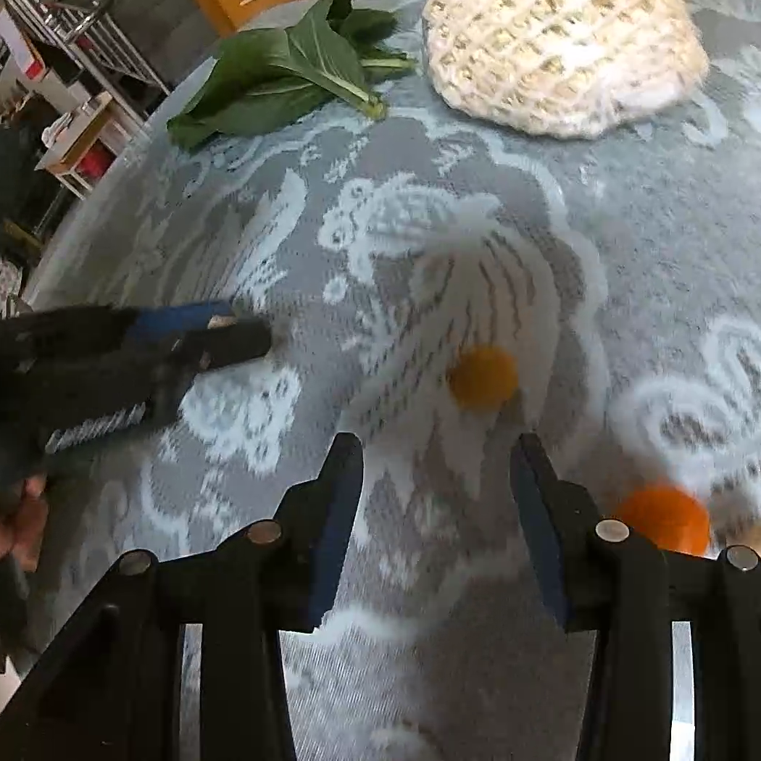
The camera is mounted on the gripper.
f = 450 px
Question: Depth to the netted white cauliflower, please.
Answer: ~16.4 centimeters

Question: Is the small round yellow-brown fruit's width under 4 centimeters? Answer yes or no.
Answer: Yes

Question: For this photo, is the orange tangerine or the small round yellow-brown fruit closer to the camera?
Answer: The orange tangerine

